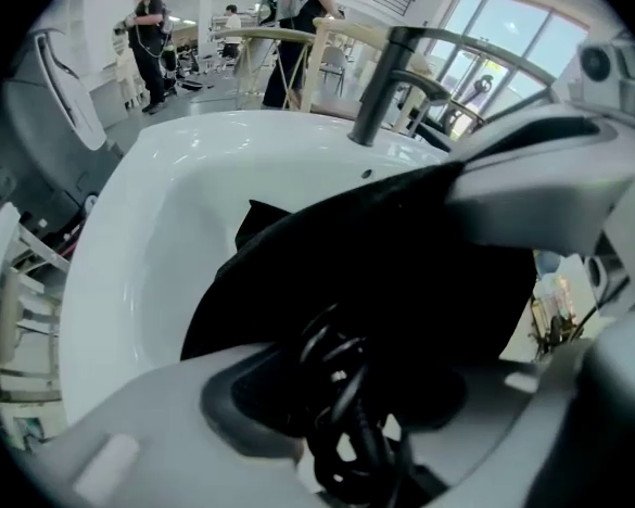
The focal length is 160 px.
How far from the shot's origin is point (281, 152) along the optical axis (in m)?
0.191

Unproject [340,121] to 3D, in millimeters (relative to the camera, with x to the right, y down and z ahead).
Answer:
(38, -245, 253)

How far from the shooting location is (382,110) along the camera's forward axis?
0.191m

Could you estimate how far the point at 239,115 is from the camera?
197mm

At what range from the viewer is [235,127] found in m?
0.186

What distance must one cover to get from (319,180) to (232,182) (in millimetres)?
121

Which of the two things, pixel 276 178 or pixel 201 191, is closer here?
pixel 201 191

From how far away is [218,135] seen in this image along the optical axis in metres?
0.174

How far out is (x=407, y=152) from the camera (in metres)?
0.273

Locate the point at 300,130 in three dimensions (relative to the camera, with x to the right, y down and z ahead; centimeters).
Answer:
(-2.8, -18.4, 21.4)

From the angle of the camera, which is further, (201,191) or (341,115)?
(341,115)

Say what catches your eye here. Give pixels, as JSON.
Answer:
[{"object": "curly cord", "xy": [347, 416]}]

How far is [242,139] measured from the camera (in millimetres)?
180

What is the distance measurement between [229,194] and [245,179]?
1.18 inches

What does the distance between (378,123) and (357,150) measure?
2.28 inches

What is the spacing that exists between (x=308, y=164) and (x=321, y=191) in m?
0.051

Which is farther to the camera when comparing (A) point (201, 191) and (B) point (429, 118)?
(B) point (429, 118)

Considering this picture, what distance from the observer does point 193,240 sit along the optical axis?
15.3 cm
